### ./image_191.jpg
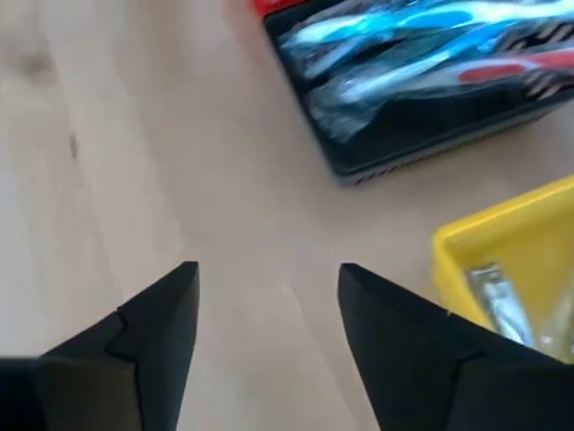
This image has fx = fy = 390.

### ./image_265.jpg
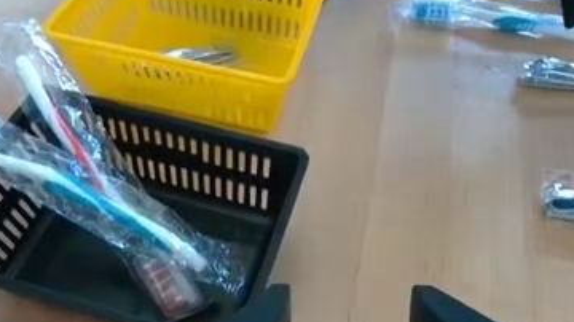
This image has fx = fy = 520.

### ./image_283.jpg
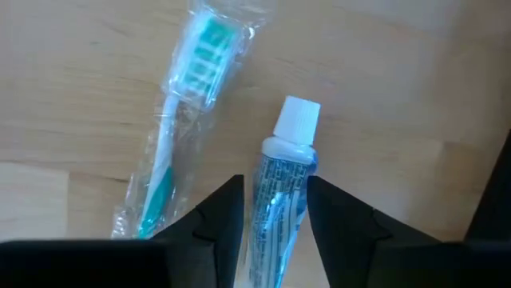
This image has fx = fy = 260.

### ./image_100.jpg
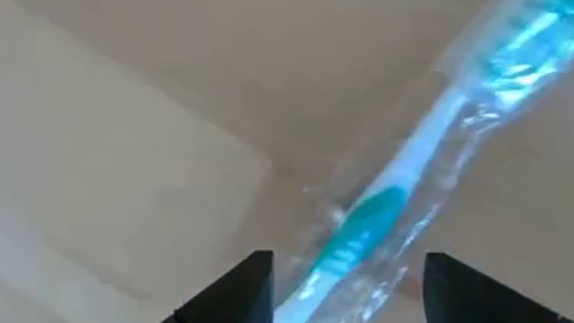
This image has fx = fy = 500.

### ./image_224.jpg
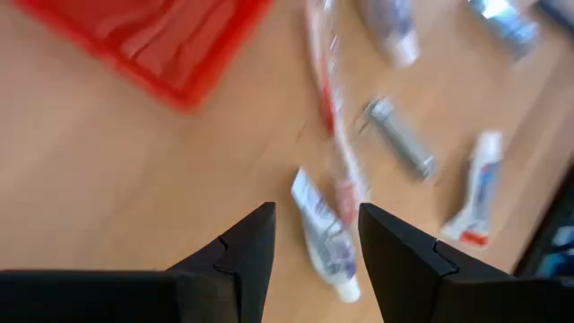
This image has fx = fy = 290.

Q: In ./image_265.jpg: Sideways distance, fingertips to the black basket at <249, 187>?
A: I'd say 40 millimeters to the left.
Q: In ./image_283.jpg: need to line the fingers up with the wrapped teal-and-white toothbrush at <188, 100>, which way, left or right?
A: Hmm, left.
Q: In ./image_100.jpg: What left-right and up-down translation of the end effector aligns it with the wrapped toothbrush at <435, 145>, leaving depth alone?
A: About 26 millimeters to the right and 17 millimeters up.
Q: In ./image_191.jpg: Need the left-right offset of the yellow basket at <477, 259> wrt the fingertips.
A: 119 millimeters to the right.
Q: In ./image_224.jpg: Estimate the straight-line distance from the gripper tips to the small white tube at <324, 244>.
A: I estimate 98 millimeters.
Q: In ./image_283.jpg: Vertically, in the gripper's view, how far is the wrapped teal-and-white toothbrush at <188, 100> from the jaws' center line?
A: Nudge it 34 millimeters up.
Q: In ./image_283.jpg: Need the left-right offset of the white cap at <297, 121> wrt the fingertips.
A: Looks like 7 millimeters to the right.
